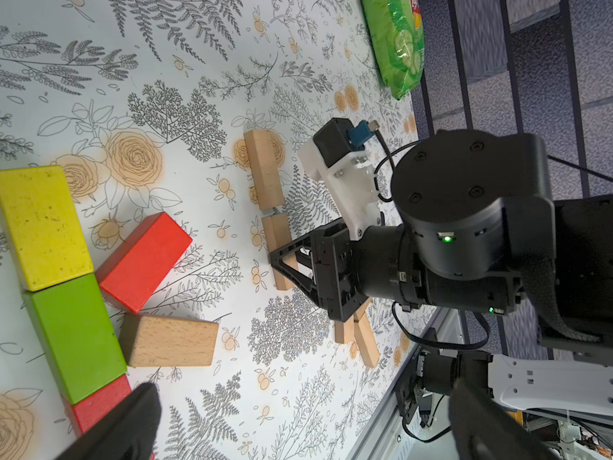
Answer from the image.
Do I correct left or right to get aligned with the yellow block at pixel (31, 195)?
left
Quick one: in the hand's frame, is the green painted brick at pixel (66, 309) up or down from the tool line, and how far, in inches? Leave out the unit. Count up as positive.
-0.9
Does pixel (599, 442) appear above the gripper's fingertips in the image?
no
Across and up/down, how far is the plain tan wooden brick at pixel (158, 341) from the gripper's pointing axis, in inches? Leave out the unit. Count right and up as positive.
-3.6, -2.5
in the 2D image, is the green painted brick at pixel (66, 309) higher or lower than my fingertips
higher
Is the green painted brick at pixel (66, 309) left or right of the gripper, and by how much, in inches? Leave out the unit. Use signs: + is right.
-5.0
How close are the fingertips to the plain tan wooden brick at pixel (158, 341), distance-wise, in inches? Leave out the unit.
5.4
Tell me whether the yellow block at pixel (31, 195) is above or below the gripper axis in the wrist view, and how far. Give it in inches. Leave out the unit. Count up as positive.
1.2
